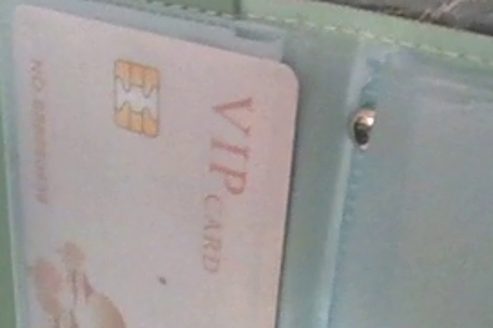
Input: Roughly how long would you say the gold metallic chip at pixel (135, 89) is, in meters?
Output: 0.012 meters
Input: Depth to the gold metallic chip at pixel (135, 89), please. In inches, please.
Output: 4.7 inches
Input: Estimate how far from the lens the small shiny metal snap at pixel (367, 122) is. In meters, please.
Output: 0.102 meters
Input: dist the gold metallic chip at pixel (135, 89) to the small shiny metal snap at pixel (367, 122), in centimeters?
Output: 4.2 centimeters
